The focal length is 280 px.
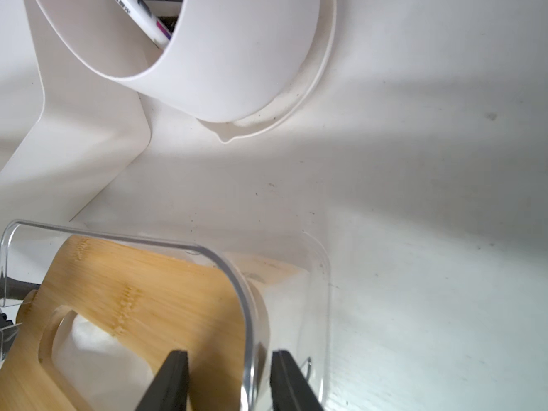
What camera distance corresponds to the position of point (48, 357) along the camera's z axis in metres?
0.13

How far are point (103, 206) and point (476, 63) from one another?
0.31 m

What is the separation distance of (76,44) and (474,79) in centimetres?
19.9

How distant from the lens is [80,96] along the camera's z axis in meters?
0.18

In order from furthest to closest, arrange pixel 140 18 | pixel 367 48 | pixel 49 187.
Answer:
1. pixel 49 187
2. pixel 367 48
3. pixel 140 18

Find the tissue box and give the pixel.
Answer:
(232, 287)

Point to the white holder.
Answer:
(237, 45)

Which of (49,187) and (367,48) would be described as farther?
(49,187)

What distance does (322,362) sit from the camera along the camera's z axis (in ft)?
0.59

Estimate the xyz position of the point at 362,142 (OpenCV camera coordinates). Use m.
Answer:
(0.050, -0.035, 0.177)

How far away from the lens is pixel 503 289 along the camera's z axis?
0.498 feet

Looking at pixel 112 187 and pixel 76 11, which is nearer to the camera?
pixel 76 11

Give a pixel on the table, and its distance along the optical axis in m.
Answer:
[452,261], 0.159 m

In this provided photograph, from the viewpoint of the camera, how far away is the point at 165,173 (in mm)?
236

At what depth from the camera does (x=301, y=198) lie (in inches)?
7.46

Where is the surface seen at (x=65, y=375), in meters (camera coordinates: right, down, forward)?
(-0.102, 0.078, 0.122)

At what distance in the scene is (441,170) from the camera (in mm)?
163

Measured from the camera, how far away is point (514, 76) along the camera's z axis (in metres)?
0.15

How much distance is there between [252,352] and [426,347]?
0.381 ft
